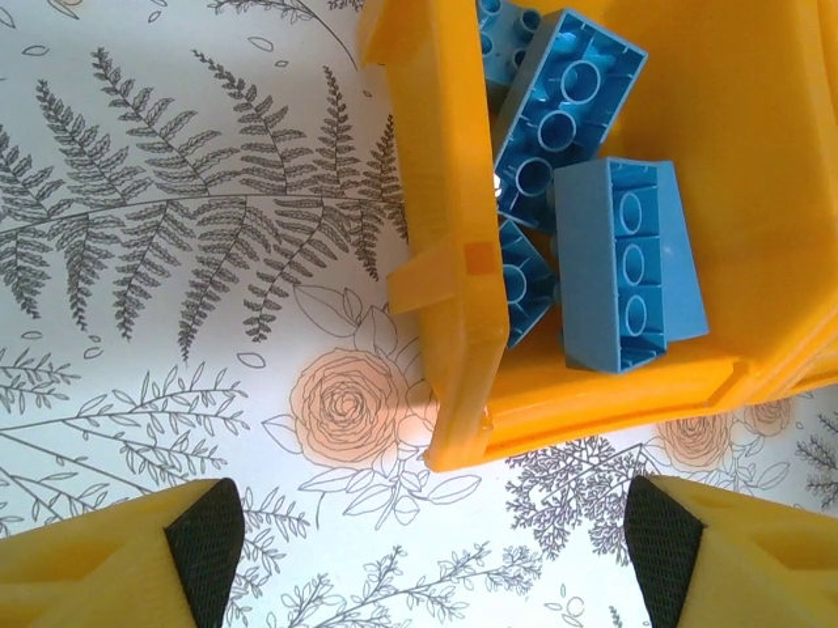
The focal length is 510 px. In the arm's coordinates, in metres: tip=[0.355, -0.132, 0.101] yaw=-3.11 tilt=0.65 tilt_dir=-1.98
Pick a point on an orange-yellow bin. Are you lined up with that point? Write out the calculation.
Orange-yellow bin: pixel (735, 97)
Where the gripper would land, going straight down: (355, 446)
Offset right in the image: about 0.113 m
Offset up in the image: about 0.111 m
Image right, in the arm's axes = (cos(yaw), sin(yaw)) = (cos(-3.11), sin(-3.11)) = (-1.000, -0.032)
Image up, in the arm's axes = (-sin(yaw), cos(yaw)) = (0.032, -1.000)
Move = offset right * image right + offset up * image up = 0.113 * (-1.000, -0.032) + 0.111 * (0.032, -1.000) = (-0.109, -0.115) m
New position = tip + move = (0.355, -0.132) + (-0.109, -0.115) = (0.246, -0.247) m
Distance to move = sqrt((-0.109)^2 + (-0.115)^2) = 0.158 m
Lined up (within 0.02 m)? 0.158 >= 0.02, so no
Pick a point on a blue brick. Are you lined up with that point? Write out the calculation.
Blue brick: pixel (578, 75)
Where the gripper would land, going straight down: (355, 446)
Offset right in the image: about 0.065 m
Offset up in the image: about 0.120 m
Image right, in the arm's axes = (cos(yaw), sin(yaw)) = (cos(-3.11), sin(-3.11)) = (-1.000, -0.032)
Image up, in the arm's axes = (-sin(yaw), cos(yaw)) = (0.032, -1.000)
Move = offset right * image right + offset up * image up = 0.065 * (-1.000, -0.032) + 0.120 * (0.032, -1.000) = (-0.061, -0.122) m
New position = tip + move = (0.355, -0.132) + (-0.061, -0.122) = (0.294, -0.254) m
Distance to move = sqrt((-0.061)^2 + (-0.122)^2) = 0.136 m
Lined up (within 0.02 m)? 0.136 >= 0.02, so no
